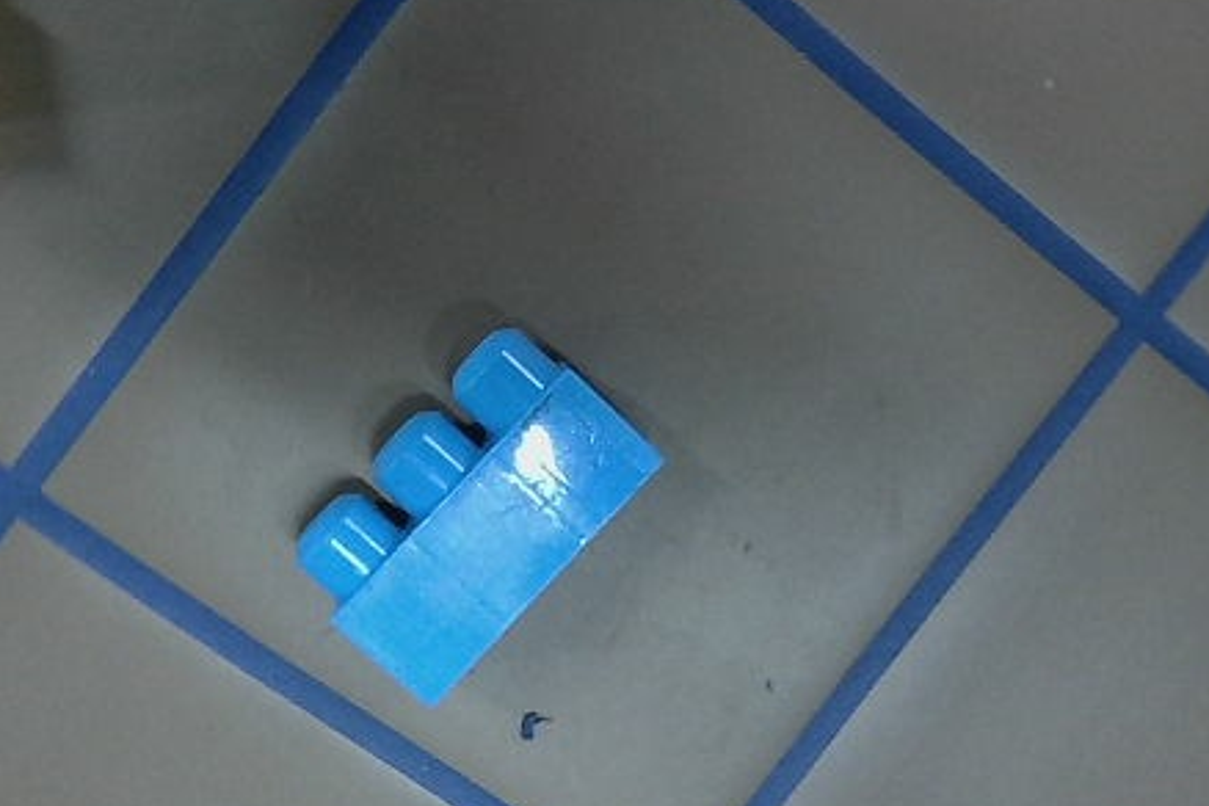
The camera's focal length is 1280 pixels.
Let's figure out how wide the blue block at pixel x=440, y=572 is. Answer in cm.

Just about 5.8 centimetres.

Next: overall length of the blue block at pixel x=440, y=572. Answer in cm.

I'd put the blue block at pixel x=440, y=572 at 9.4 centimetres.

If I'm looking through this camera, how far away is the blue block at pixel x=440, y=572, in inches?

Around 13.8 inches.

